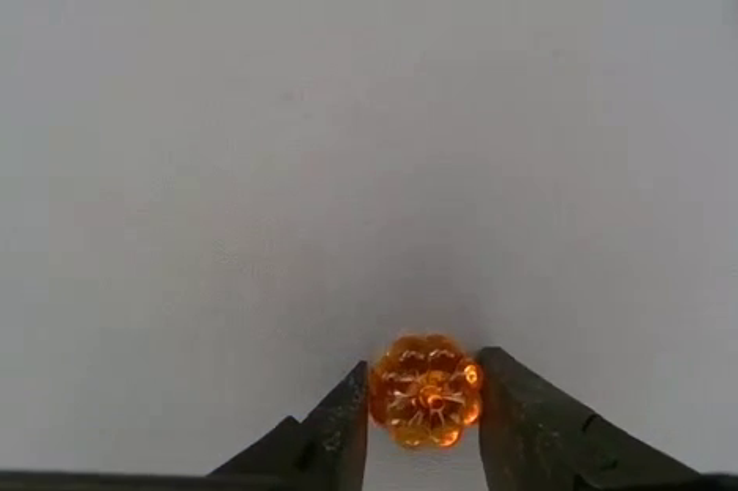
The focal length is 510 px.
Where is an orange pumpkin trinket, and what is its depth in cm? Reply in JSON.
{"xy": [425, 391], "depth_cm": 9.6}
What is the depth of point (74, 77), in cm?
10.2
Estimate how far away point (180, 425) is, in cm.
10.5
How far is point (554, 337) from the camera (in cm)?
10.6
